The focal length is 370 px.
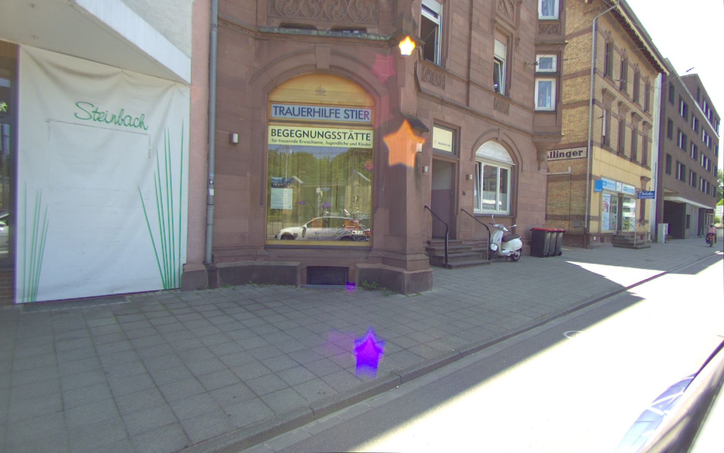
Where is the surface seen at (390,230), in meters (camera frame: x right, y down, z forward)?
(0.65, 0.14, 7.15)

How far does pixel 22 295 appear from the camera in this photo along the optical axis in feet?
16.1

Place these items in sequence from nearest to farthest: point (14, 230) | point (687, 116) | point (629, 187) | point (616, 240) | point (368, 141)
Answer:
point (14, 230) → point (368, 141) → point (616, 240) → point (629, 187) → point (687, 116)

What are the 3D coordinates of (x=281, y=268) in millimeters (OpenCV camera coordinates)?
(-1383, 826, 6889)

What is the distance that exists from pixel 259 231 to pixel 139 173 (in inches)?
85.6

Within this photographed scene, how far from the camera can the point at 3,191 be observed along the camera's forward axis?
521 centimetres

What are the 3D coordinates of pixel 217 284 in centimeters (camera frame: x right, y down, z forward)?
(-237, 102, 636)

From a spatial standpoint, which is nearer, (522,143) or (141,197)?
(141,197)

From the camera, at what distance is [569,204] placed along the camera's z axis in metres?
20.3

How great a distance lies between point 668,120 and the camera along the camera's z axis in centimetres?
3024

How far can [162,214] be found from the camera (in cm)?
601

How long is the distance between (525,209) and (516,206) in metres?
0.61

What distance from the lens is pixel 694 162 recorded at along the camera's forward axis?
39178 millimetres

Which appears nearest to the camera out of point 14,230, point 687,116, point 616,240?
point 14,230

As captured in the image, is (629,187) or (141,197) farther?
(629,187)

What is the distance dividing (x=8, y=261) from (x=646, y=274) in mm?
13843

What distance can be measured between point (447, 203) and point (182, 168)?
26.0 ft

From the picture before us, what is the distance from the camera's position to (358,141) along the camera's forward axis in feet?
24.4

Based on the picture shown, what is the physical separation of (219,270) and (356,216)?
290cm

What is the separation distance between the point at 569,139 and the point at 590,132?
1027mm

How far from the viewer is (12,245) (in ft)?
16.1

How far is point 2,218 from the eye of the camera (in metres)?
5.21
